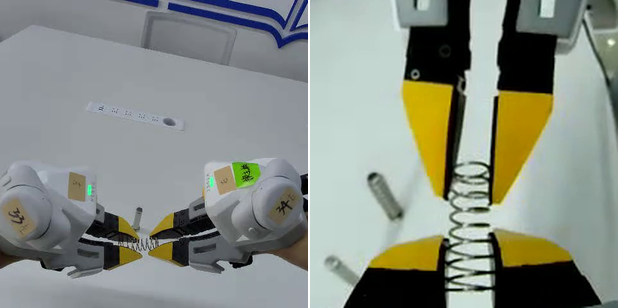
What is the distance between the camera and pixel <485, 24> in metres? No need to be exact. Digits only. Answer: 0.55
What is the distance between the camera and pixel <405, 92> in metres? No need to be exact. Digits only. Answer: 0.12
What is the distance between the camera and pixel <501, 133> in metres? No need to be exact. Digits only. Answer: 0.12
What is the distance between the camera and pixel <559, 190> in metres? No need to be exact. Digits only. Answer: 0.28
